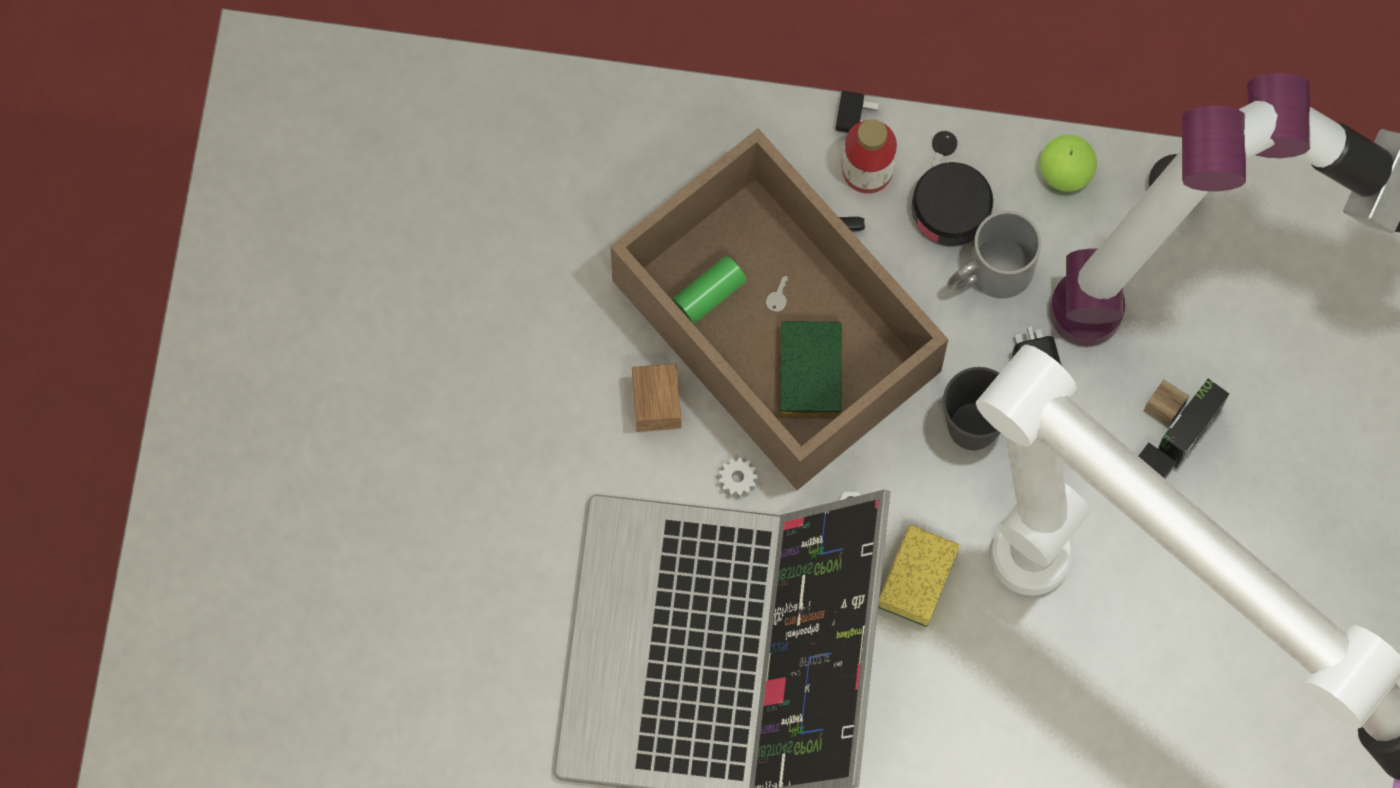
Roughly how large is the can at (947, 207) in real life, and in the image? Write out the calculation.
True size ≈ 9.0 cm
Endpoints: (928, 238), (973, 168)
Size in the image = √((973 − 928)² + (238 − 168)²) = 83 px
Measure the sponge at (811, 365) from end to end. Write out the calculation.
True size ≈ 10.2 cm
Endpoints: (811, 321), (811, 416)
Size in the image = 416 − 321 = 95 px
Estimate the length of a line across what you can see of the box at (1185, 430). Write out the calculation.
True size ≈ 8.9 cm
Endpoints: (1167, 455), (1219, 387)
Size in the image = √((1219 − 1167)² + (455 − 387)²) = 86 px
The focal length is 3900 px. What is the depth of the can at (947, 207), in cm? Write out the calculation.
Depth = focal length × true size ÷ size in the image = 3900 × 9.0 ÷ 83 = 422.9 cm
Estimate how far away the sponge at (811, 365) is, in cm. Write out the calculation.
Depth = focal length × true size ÷ size in the image = 3900 × 10.2 ÷ 95 = 418.7 cm
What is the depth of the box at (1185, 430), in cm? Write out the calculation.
Depth = focal length × true size ÷ size in the image = 3900 × 8.9 ÷ 86 = 403.6 cm
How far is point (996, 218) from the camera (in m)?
4.07
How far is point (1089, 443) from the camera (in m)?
3.56
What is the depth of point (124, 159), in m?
5.01
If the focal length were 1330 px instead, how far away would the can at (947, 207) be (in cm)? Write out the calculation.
Depth = focal length × true size ÷ size in the image = 1330 × 9.0 ÷ 83 = 144.2 cm
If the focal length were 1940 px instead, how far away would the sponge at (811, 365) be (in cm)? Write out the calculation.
Depth = focal length × true size ÷ size in the image = 1940 × 10.2 ÷ 95 = 208.3 cm
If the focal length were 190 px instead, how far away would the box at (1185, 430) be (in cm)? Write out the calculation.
Depth = focal length × true size ÷ size in the image = 190 × 8.9 ÷ 86 = 19.7 cm
